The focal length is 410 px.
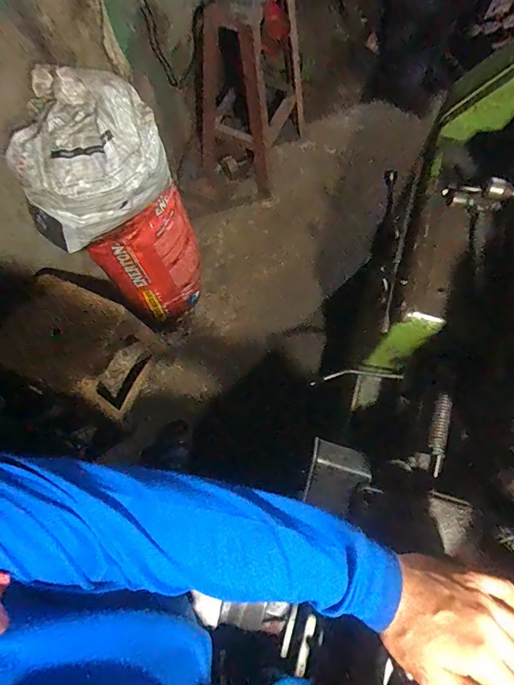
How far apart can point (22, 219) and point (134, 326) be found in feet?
1.301

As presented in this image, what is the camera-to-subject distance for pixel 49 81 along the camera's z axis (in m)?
0.973

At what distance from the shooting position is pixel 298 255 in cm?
180.0

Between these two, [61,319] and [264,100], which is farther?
[264,100]

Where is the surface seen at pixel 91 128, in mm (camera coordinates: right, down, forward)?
(-402, -520, 1010)

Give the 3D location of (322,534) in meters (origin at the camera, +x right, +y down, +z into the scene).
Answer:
(0.062, 0.178, 0.381)

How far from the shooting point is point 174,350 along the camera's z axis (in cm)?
162.2

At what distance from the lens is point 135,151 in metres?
1.079

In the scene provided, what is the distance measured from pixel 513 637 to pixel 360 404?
76.9 cm

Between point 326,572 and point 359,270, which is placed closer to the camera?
point 326,572

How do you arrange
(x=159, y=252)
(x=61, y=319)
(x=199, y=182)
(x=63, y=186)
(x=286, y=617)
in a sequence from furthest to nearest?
(x=199, y=182) → (x=159, y=252) → (x=61, y=319) → (x=63, y=186) → (x=286, y=617)

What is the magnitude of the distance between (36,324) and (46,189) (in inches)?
13.72

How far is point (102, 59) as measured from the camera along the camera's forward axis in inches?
46.59

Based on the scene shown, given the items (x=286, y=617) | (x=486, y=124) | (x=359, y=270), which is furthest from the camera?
(x=359, y=270)

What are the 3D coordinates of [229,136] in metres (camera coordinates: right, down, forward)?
(-0.121, -0.931, 1.868)

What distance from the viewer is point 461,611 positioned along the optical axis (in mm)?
341

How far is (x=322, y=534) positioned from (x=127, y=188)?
962 millimetres

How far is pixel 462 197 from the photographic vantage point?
872mm

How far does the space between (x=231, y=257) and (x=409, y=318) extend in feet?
3.726

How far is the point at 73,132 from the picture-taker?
101.3cm

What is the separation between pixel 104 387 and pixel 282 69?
1465 millimetres

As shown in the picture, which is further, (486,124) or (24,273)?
(24,273)

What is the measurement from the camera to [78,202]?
103.0cm
